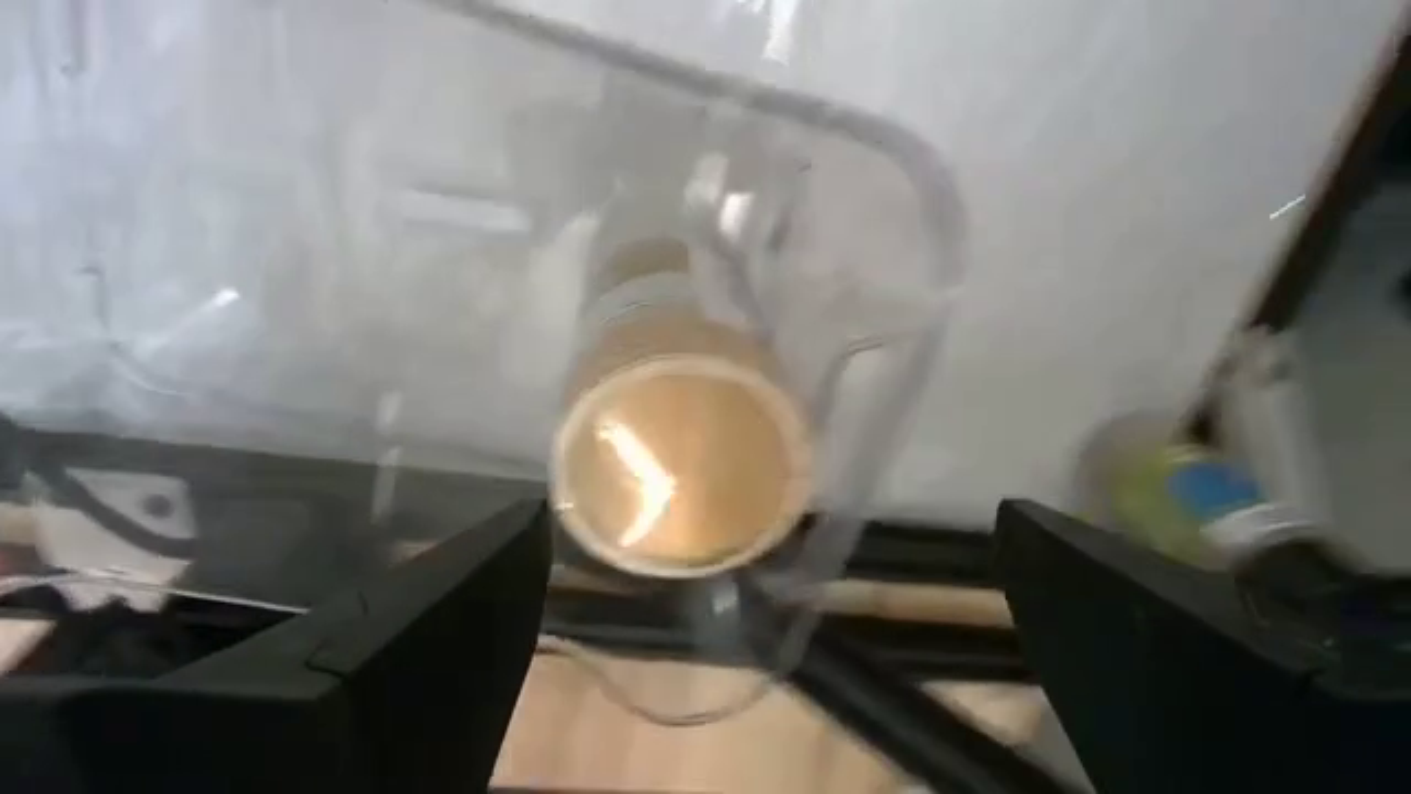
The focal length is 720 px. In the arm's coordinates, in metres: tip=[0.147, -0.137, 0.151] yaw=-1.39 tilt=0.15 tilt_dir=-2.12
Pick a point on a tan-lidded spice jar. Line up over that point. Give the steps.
Tan-lidded spice jar: pixel (677, 451)
Where the gripper would land: (733, 391)
Error right in the image ≈ -0.012 m
Error up in the image ≈ -0.015 m
Image right, in the arm's axes = (cos(yaw), sin(yaw)) = (cos(-1.39), sin(-1.39)) = (0.180, -0.984)
Image up, in the arm's axes = (-sin(yaw), cos(yaw)) = (0.984, 0.180)
Move = error right * image right + error up * image up = -0.012 * (0.180, -0.984) + (-0.015) * (0.984, 0.180) = (-0.017, 0.009) m
New position = tip + move = (0.147, -0.137) + (-0.017, 0.009) = (0.130, -0.128) m
Distance to move = sqrt((-0.017)^2 + 0.009^2) = 0.019 m
Already lined up (within 0.02 m)? 0.019 < 0.02, so yes
